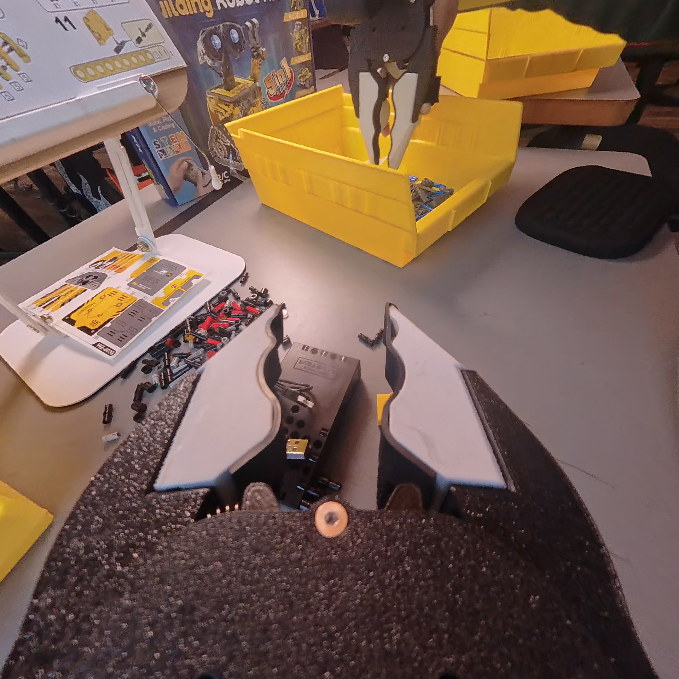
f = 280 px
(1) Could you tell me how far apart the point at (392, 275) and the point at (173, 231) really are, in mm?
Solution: 323 millimeters
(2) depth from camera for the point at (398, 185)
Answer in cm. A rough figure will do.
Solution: 24 centimeters
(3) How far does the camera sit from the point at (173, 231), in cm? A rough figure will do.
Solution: 41 centimeters
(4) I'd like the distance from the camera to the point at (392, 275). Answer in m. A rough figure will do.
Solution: 0.31 meters
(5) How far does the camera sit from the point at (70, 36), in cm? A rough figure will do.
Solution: 20 centimeters
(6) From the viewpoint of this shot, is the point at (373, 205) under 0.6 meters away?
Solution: Yes
